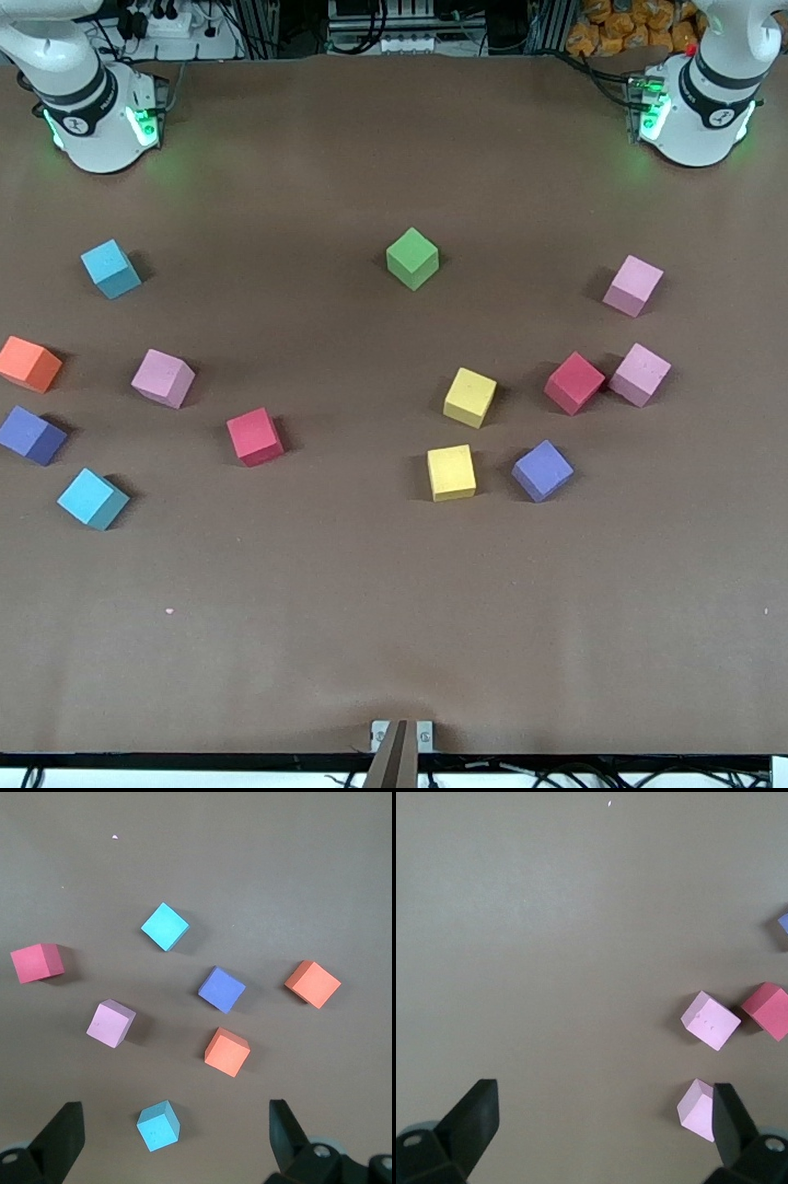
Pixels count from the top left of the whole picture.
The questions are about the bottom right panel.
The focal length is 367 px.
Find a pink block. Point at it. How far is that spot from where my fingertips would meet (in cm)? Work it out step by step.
Where the fingertips would meet: pixel (605, 1101), depth ≈ 16.4 cm
Pink block: pixel (697, 1110), depth ≈ 57.5 cm
Forward = object depth - fingertip depth = 57.5 - 16.4 = 41.1 cm
Right of the fingertips ≈ 11.9 cm
Down from the fingertips ≈ 16.9 cm
Total distance = √(forward² + right² + down²) = √(41.1² + 11.9² + 16.9²) = 46.0 cm
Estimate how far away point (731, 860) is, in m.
0.59
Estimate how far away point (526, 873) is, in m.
0.59
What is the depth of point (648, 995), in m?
0.62
